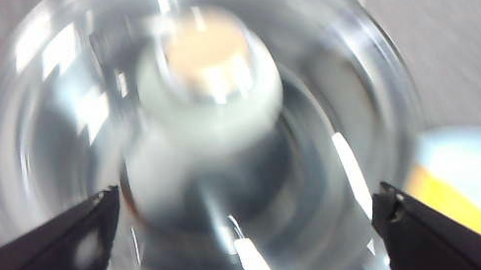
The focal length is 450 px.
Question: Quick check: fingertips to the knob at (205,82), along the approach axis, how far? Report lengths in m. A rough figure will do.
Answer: Approx. 0.07 meters

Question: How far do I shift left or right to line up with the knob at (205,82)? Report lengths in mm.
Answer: Left 18 millimeters

